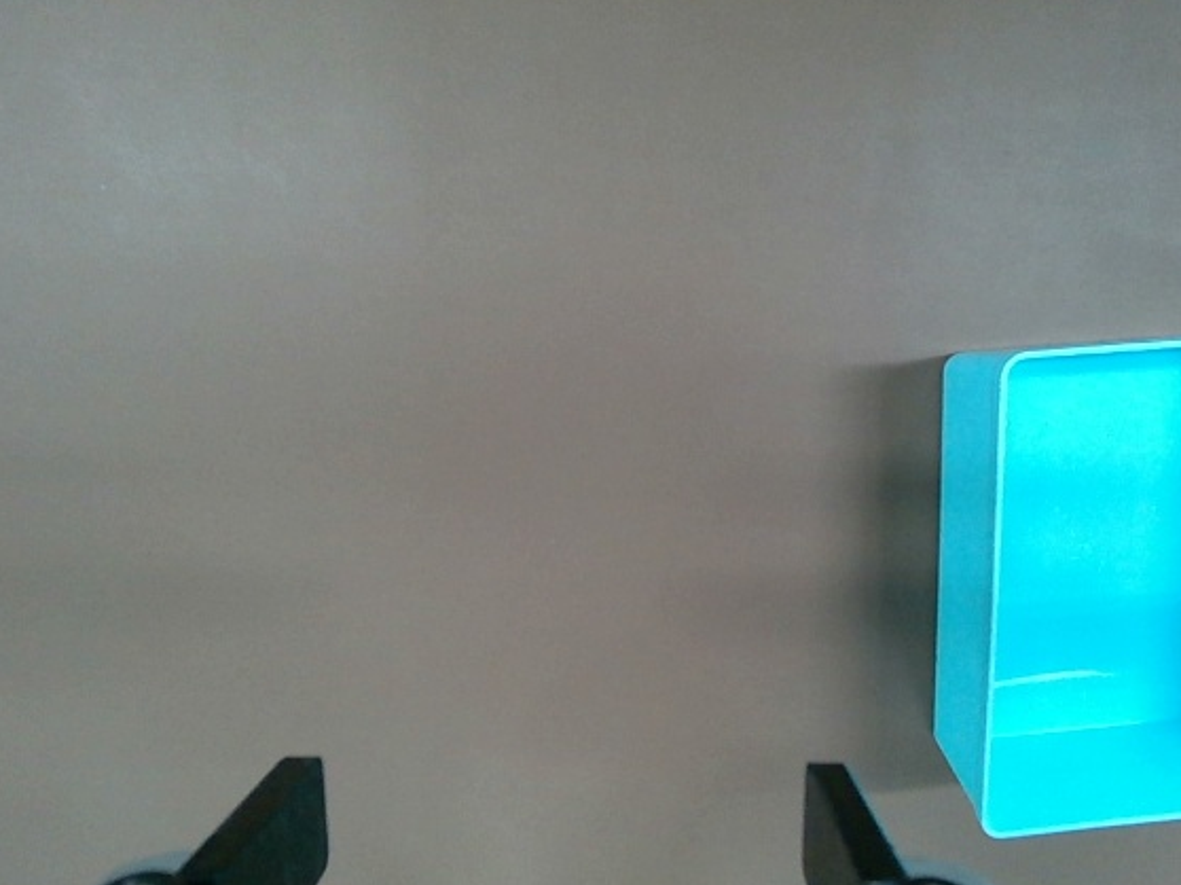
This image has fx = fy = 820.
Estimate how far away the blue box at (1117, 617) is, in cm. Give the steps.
True size ≈ 32.4 cm
Opposite edges: (1117, 346), (1117, 824)
Size in pixels = 824 - 346 = 478 px
Distance from the camera = focal length * true size / size in pixels = 820 * 32.4 / 478 = 55.6 cm
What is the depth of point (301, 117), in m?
0.507
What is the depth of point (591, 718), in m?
0.616
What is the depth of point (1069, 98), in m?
0.527
